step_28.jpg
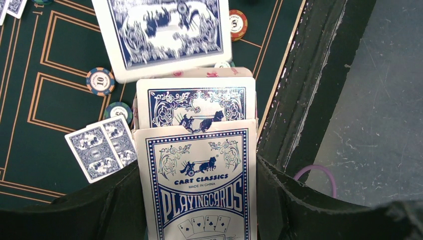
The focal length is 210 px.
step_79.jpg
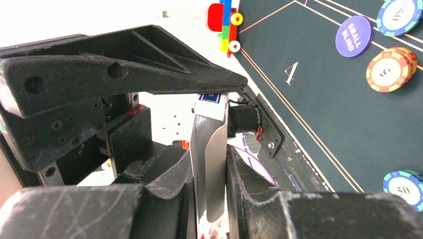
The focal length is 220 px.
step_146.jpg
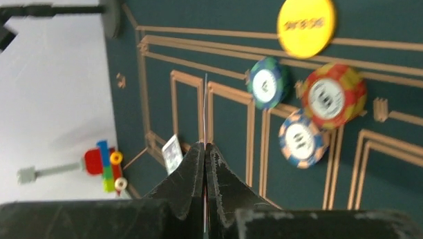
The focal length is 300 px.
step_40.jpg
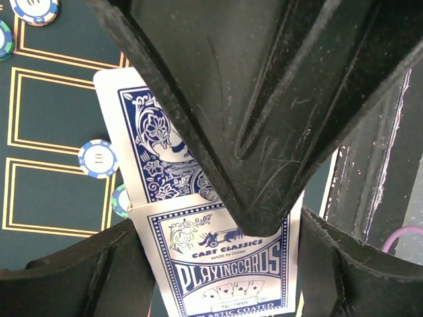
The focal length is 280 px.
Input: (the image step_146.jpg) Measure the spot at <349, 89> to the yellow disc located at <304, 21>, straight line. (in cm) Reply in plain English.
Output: They're about 6.0 centimetres apart.
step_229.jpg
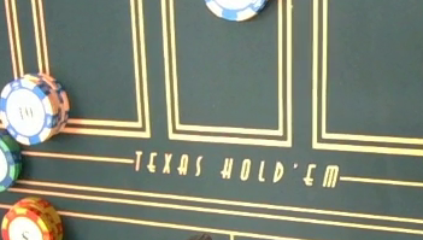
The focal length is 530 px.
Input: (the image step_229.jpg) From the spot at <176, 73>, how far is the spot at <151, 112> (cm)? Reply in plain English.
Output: Roughly 3.0 centimetres.
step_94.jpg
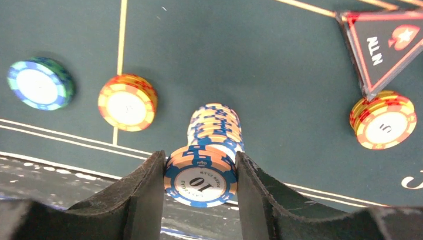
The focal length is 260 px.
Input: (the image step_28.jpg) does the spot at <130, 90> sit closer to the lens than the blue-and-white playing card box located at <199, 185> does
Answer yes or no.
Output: no
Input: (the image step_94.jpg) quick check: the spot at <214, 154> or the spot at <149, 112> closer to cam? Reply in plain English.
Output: Going with the spot at <214, 154>.
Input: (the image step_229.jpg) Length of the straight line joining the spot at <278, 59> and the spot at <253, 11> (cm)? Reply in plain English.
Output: I get 2.8 centimetres.
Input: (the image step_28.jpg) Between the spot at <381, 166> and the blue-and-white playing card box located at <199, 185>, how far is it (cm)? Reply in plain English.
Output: It comes to 44.0 centimetres.
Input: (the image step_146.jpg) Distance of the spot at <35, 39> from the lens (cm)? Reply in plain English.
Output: That's 64.1 centimetres.
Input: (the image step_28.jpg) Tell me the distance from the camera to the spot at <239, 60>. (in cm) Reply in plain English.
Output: The spot at <239, 60> sits about 34.8 centimetres away.
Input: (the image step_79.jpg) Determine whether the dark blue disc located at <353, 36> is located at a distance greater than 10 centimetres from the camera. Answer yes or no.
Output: yes
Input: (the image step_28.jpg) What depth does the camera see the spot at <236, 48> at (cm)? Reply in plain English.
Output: Approximately 34.4 centimetres.
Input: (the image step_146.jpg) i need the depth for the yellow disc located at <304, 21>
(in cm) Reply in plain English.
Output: Estimated at 21.0 centimetres.
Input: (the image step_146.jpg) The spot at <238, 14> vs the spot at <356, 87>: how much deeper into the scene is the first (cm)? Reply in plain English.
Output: 9.1 centimetres.
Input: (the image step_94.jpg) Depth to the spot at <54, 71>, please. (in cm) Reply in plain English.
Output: Looks like 17.9 centimetres.
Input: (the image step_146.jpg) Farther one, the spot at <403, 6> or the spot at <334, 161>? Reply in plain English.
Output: I'd go with the spot at <334, 161>.
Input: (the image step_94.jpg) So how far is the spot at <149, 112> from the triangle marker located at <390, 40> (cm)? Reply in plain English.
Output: Roughly 16.6 centimetres in a straight line.
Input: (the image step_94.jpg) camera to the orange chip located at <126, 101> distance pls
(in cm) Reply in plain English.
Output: About 18.0 centimetres.
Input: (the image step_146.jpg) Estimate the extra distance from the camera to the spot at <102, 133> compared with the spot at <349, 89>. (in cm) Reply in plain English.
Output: Around 60.2 centimetres, I think.
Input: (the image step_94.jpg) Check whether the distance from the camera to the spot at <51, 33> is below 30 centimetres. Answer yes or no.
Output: yes
